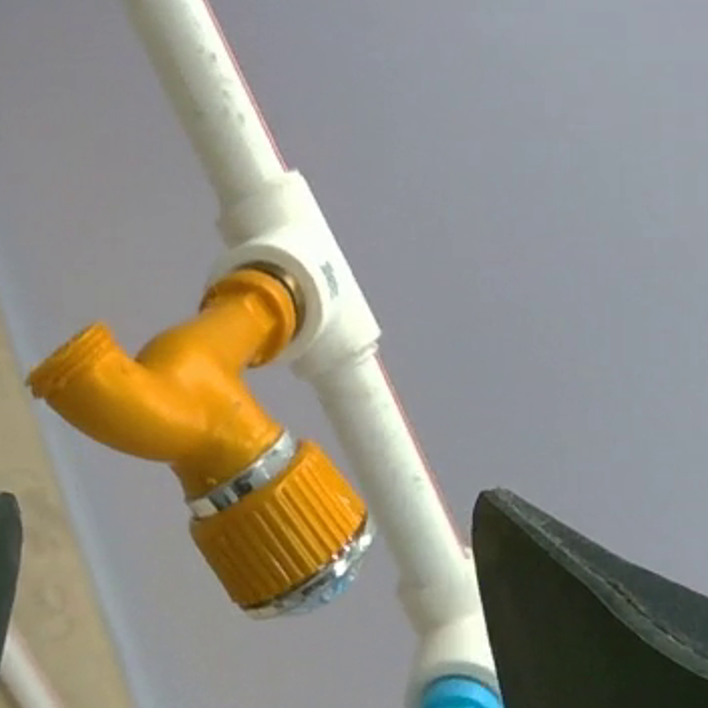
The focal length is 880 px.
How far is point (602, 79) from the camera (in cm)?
65.1
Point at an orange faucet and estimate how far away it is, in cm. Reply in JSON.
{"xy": [165, 403], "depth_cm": 18.9}
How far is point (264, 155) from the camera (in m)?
0.279
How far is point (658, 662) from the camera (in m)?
0.080
